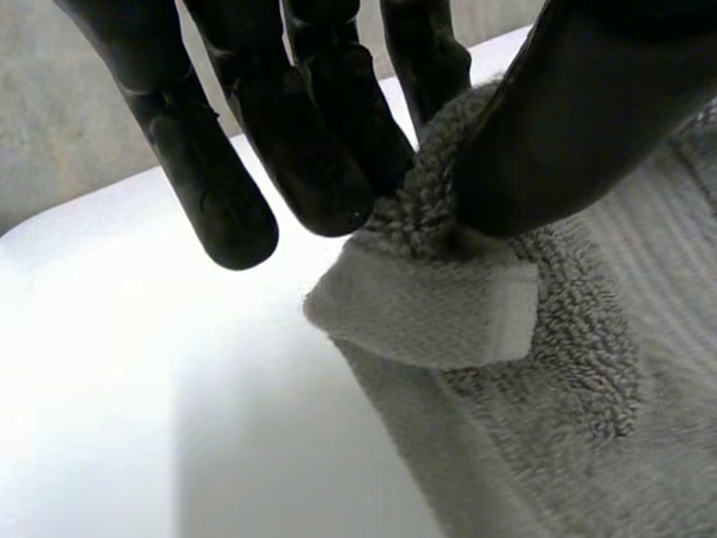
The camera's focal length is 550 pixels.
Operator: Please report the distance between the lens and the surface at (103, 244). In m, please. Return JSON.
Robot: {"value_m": 0.431}
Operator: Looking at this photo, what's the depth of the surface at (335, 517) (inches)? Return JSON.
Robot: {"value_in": 6.7}
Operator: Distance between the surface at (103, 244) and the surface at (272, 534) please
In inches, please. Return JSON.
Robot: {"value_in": 12.8}
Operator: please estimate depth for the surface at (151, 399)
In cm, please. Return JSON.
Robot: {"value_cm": 24.9}
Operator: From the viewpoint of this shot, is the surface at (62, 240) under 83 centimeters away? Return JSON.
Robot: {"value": true}
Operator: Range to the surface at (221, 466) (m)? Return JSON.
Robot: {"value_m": 0.203}
